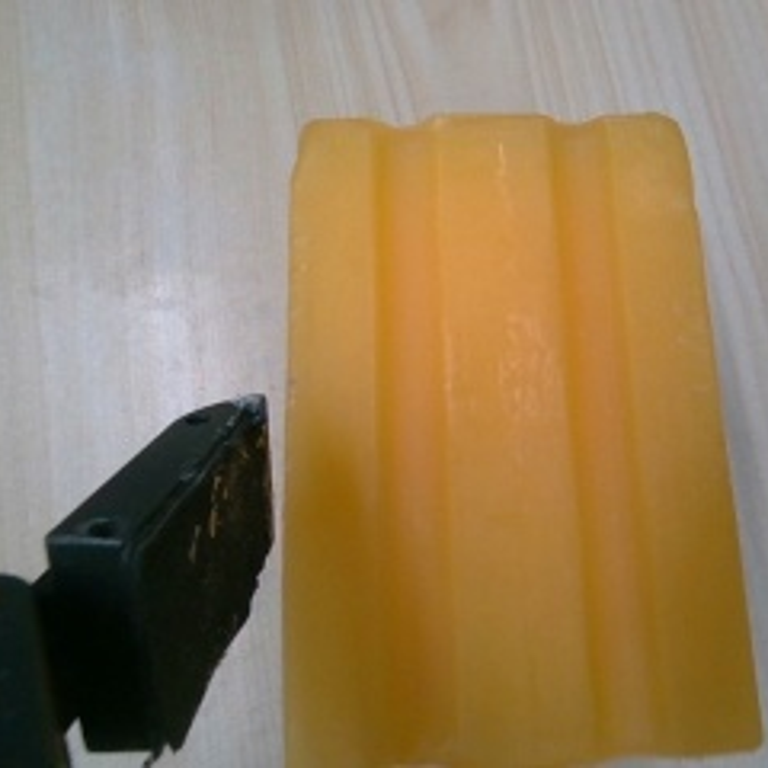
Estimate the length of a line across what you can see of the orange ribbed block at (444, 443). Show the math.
Real size ≈ 7.3 cm
Endpoints: (290, 448), (722, 435)
Size in pixels = √((722 - 290)² + (448 - 435)²) = 432 px
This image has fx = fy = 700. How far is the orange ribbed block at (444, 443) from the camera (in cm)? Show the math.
Distance from the camera = focal length × real size / size in pixels = 700 × 7.3 / 432 = 11.8 cm
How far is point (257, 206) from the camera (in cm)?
21.2
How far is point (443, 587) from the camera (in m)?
0.111
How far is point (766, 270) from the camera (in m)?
0.210
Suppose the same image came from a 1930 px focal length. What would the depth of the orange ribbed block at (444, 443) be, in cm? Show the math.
Distance from the camera = focal length × real size / size in pixels = 1930 × 7.3 / 432 = 32.6 cm
